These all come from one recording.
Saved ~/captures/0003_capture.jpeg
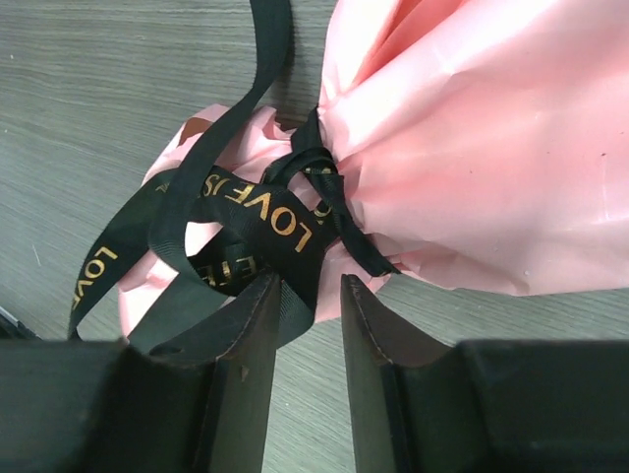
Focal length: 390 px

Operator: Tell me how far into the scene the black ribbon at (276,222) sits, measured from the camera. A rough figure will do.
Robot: roughly 137mm
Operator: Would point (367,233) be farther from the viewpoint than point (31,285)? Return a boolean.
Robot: false
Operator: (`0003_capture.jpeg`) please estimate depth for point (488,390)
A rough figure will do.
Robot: roughly 32mm
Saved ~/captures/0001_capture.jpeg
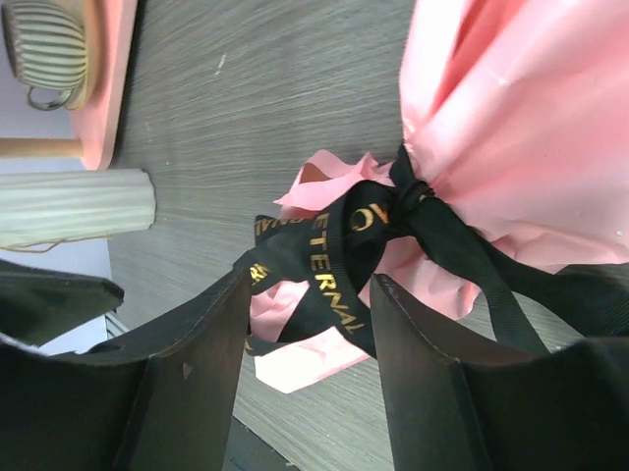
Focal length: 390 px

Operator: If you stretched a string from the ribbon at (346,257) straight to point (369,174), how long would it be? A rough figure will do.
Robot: roughly 50mm
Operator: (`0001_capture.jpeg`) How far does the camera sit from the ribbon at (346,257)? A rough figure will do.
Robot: roughly 158mm
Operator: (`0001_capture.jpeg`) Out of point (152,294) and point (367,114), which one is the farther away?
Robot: point (152,294)
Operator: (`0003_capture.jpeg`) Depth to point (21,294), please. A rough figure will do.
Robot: roughly 422mm
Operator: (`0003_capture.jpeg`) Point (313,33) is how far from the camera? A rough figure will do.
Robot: roughly 191mm
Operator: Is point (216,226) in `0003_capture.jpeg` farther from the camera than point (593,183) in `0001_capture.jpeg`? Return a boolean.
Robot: true
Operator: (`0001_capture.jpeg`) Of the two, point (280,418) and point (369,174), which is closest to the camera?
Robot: point (369,174)
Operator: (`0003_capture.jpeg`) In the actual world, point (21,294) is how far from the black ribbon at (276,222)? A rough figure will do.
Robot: roughly 427mm
